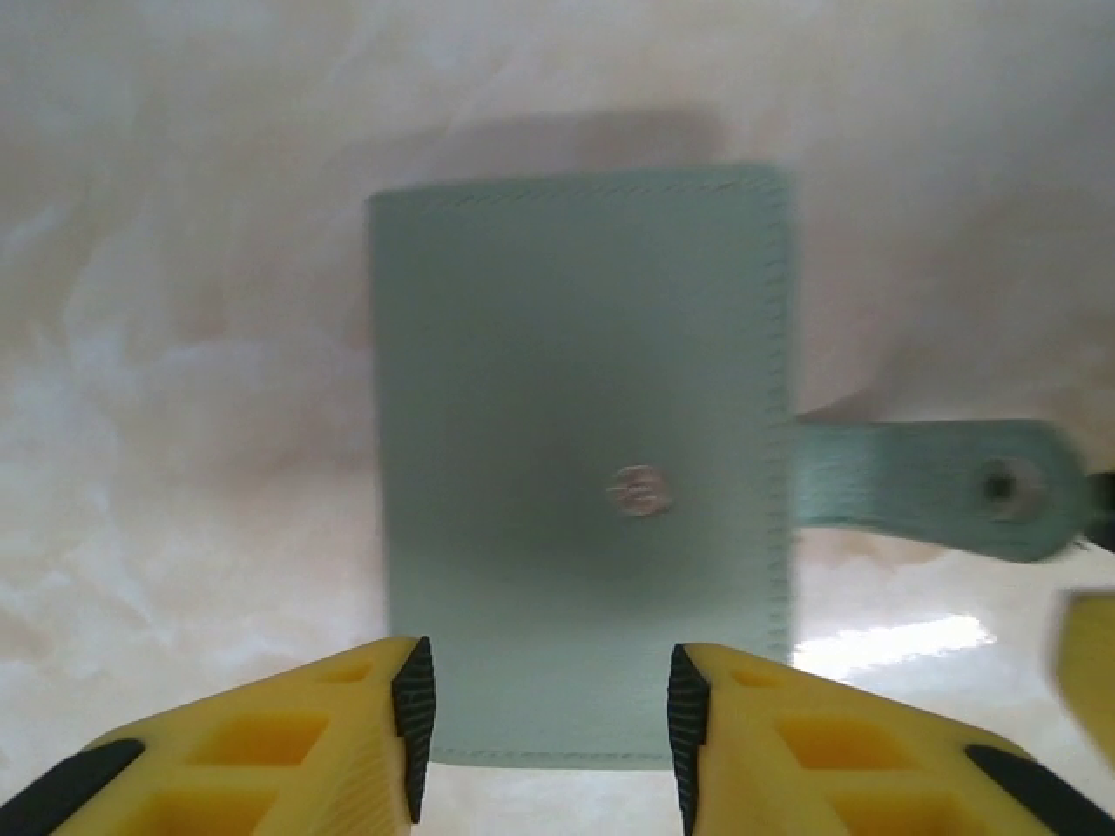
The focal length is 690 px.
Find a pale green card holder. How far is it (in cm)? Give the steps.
Pixel: (601, 471)
Endpoints: (384, 488), (1063, 441)
Apparent span = √((1063 - 384)² + (488 - 441)²) = 681 px
Actual span ≈ 10.8 cm
Distance from the camera = focal length · actual span / apparent span = 690 · 10.8 / 681 = 10.9 cm
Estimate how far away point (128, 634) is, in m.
0.15
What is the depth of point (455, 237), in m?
0.11
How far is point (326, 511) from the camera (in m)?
0.14
